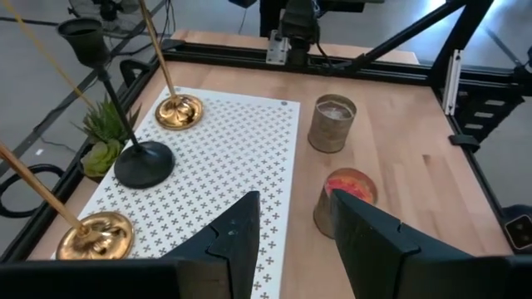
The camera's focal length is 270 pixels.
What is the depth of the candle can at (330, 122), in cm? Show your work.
True size: about 11.2 cm
Edges: (322, 151), (339, 95)
Size in the image = sqrt((339 - 322)^2 + (151 - 95)^2) = 59 px
Distance = focal length * true size / size in the image = 270 * 11.2 / 59 = 51.3 cm
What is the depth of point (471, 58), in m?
2.12
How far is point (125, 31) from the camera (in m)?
2.26
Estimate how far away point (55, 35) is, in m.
2.38
